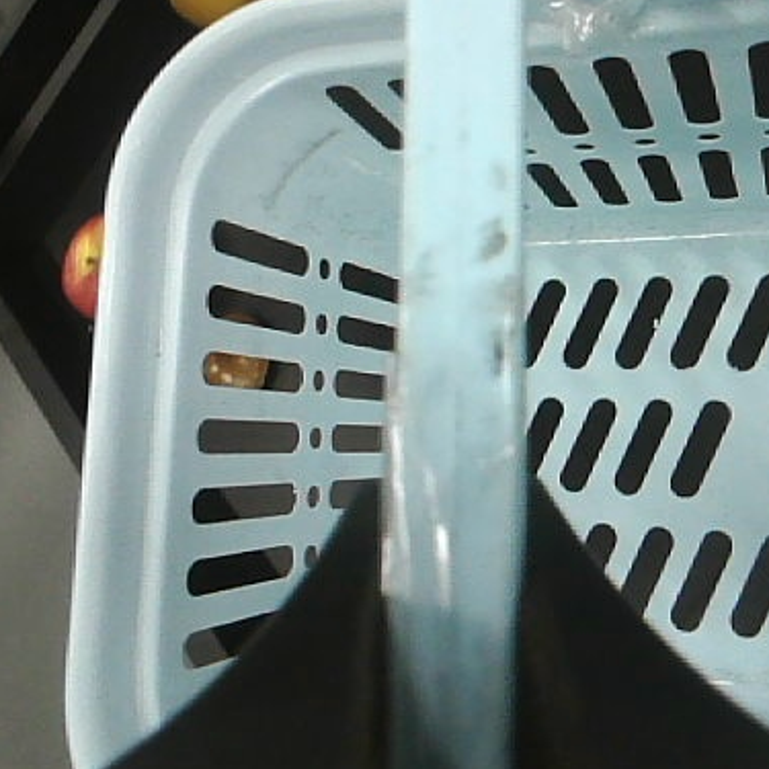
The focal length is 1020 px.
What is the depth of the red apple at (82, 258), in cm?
80.7
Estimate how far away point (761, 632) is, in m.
0.311
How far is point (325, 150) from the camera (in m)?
0.272
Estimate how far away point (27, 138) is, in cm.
91.0
